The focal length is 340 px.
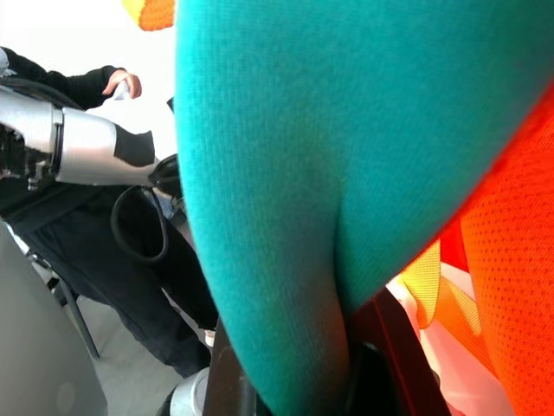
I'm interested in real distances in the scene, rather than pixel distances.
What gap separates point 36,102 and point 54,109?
0.013m

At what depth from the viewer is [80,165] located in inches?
11.97

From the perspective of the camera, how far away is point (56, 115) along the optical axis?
29.0 cm

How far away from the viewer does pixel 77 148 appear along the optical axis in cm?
29.8

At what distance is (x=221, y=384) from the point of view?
60 millimetres

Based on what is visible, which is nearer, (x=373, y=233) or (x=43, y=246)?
(x=373, y=233)

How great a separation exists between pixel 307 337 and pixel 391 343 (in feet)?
0.065

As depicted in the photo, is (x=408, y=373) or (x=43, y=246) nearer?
(x=408, y=373)

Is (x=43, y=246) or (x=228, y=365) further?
(x=43, y=246)

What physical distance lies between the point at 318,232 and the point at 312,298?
0.010 m

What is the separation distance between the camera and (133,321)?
821mm

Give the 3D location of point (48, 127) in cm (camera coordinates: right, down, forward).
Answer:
(-18.6, -6.7, 28.2)

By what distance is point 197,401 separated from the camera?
0.340 m

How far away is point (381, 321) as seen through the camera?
0.067 m

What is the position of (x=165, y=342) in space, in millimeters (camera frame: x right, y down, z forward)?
(-265, 336, 847)

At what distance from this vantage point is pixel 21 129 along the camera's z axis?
26.6 centimetres

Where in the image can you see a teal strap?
(286, 174)

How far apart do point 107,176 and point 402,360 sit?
1.054ft
